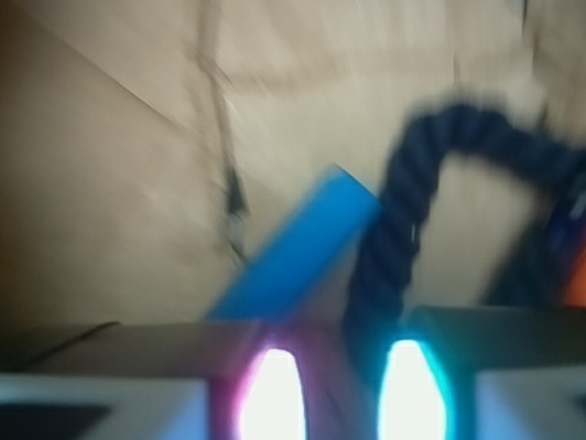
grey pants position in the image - grey pants not visible
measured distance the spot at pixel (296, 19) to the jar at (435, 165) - can't see any jar
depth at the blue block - 13.3 centimeters
